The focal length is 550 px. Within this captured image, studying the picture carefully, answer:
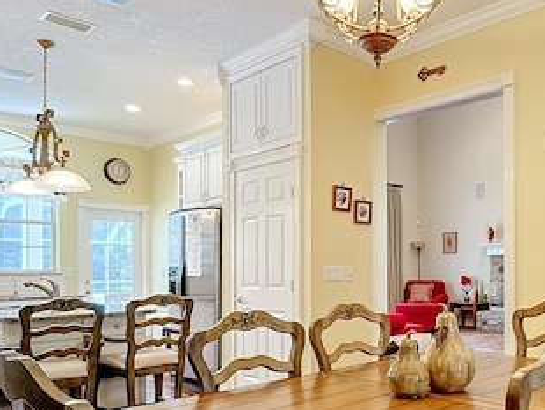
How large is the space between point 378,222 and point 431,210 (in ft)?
23.5

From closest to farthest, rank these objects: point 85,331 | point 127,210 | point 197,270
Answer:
point 85,331
point 197,270
point 127,210

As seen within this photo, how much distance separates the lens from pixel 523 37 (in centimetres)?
361

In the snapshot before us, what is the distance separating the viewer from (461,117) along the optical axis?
10949 mm

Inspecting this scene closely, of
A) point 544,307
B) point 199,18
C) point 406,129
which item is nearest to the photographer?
point 544,307

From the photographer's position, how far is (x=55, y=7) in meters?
4.21

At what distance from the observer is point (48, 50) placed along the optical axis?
16.5 feet

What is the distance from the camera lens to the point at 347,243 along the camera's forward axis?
14.1 ft

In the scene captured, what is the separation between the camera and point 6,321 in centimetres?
363

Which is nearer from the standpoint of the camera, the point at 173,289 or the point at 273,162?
the point at 273,162

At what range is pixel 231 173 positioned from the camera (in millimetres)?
4943

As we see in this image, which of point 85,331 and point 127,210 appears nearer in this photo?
point 85,331

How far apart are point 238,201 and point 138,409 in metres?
3.20

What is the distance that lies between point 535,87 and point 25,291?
238 inches

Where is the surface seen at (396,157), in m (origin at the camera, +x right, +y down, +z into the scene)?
(2.60, -0.96, 11.28)

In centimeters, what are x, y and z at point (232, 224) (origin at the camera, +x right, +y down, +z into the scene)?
(-31, 18, 489)

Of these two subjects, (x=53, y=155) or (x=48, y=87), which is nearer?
(x=53, y=155)

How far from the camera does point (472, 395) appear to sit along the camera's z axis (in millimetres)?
1736

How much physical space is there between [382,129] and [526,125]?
1383 millimetres

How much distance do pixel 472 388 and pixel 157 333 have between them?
176 inches

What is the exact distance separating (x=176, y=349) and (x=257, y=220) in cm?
130

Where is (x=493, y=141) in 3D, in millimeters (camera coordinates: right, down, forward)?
(4289, -1225, 10306)

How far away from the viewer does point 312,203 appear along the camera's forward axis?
162 inches
